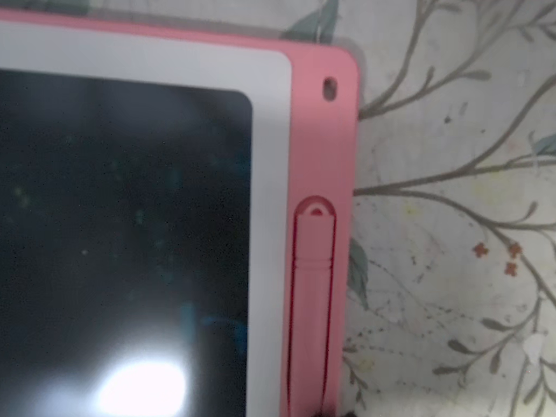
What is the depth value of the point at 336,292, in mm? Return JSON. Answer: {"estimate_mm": 88}
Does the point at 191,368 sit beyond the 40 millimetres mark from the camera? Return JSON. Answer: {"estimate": true}
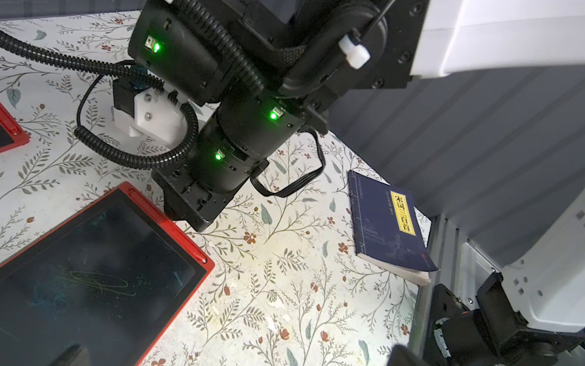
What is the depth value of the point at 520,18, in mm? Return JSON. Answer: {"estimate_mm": 169}
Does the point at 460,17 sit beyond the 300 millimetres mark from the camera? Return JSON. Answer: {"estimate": false}
